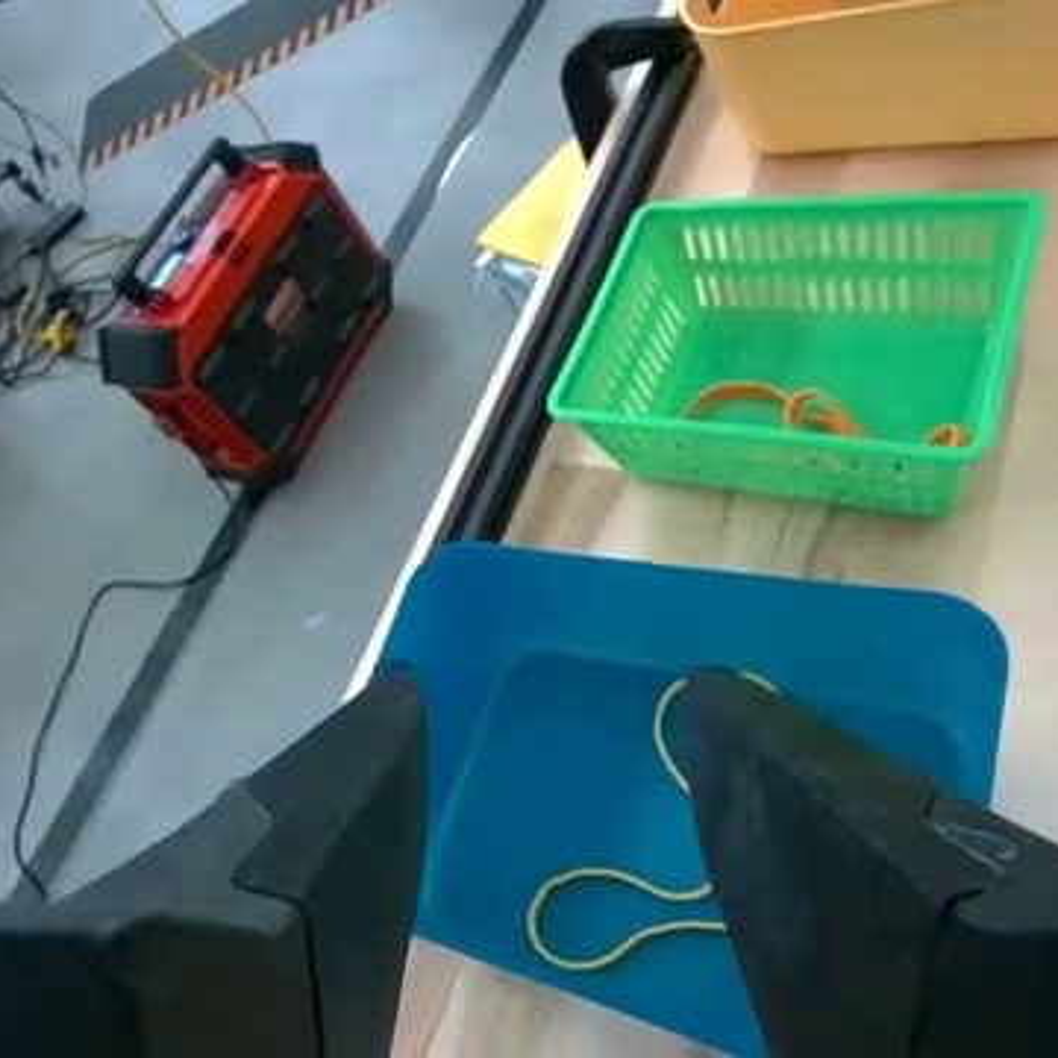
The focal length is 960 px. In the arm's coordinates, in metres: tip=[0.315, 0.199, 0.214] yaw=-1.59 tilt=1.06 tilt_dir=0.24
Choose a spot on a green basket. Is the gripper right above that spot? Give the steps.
Green basket: at (839, 295)
Where the gripper would land: (835, 1033)
Error right in the image ≈ 0.064 m
Error up in the image ≈ 0.259 m
Image right, in the arm's axes = (cos(yaw), sin(yaw)) = (cos(-1.59), sin(-1.59)) = (-0.019, -1.000)
Image up, in the arm's axes = (-sin(yaw), cos(yaw)) = (1.000, -0.019)
Move = error right * image right + error up * image up = 0.064 * (-0.019, -1.000) + 0.259 * (1.000, -0.019) = (0.258, -0.069) m
New position = tip + move = (0.315, 0.199) + (0.258, -0.069) = (0.573, 0.130) m
Length of the move = sqrt(0.258^2 + (-0.069)^2) = 0.267 m
Lined up (within 0.02 m)? 0.267 >= 0.02, so no
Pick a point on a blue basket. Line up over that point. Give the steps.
Blue basket: at (545, 642)
Where the gripper would land: (835, 1033)
Error right in the image ≈ -0.074 m
Error up in the image ≈ 0.137 m
Image right, in the arm's axes = (cos(yaw), sin(yaw)) = (cos(-1.59), sin(-1.59)) = (-0.019, -1.000)
Image up, in the arm's axes = (-sin(yaw), cos(yaw)) = (1.000, -0.019)
Move = error right * image right + error up * image up = -0.074 * (-0.019, -1.000) + 0.137 * (1.000, -0.019) = (0.138, 0.071) m
New position = tip + move = (0.315, 0.199) + (0.138, 0.071) = (0.453, 0.270) m
Length of the move = sqrt(0.138^2 + 0.071^2) = 0.155 m
Already lined up (within 0.02 m)? 0.155 >= 0.02, so no
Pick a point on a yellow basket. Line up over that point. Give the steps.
Yellow basket: at (847, 74)
Where the gripper would land: (835, 1033)
Error right in the image ≈ 0.093 m
Error up in the image ≈ 0.346 m
Image right, in the arm's axes = (cos(yaw), sin(yaw)) = (cos(-1.59), sin(-1.59)) = (-0.019, -1.000)
Image up, in the arm's axes = (-sin(yaw), cos(yaw)) = (1.000, -0.019)
Move = error right * image right + error up * image up = 0.093 * (-0.019, -1.000) + 0.346 * (1.000, -0.019) = (0.344, -0.100) m
New position = tip + move = (0.315, 0.199) + (0.344, -0.100) = (0.659, 0.099) m
Length of the move = sqrt(0.344^2 + (-0.100)^2) = 0.358 m
Already lined up (within 0.02 m)? 0.358 >= 0.02, so no
